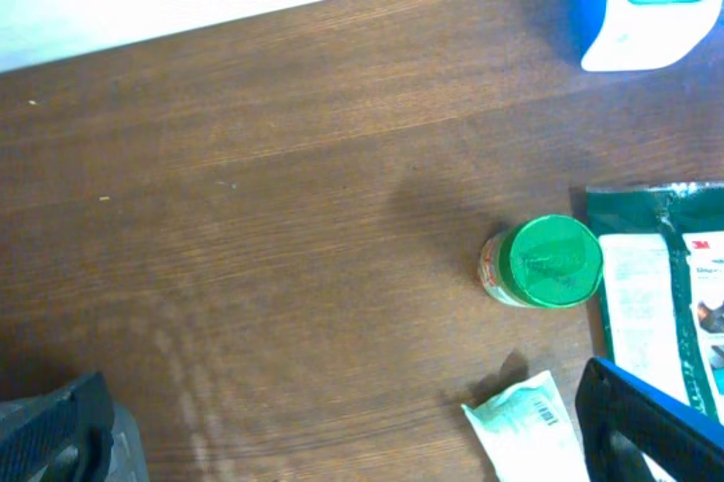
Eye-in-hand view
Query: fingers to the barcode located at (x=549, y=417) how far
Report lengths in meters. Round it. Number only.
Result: 0.31
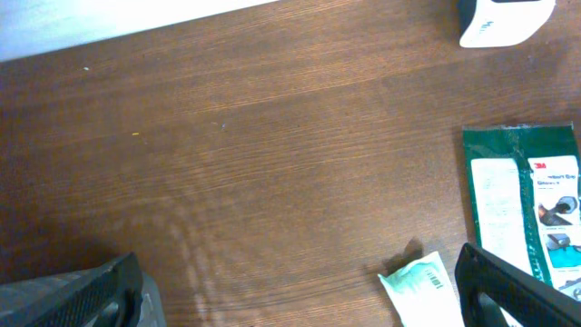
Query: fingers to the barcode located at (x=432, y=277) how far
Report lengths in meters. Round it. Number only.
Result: 0.32
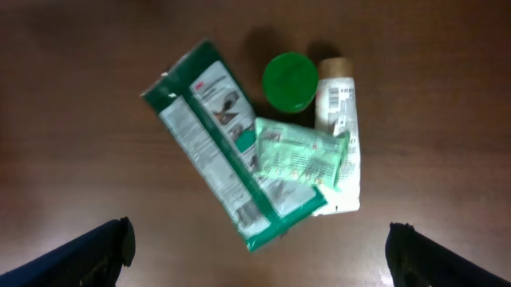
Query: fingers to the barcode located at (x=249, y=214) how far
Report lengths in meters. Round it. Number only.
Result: 0.30
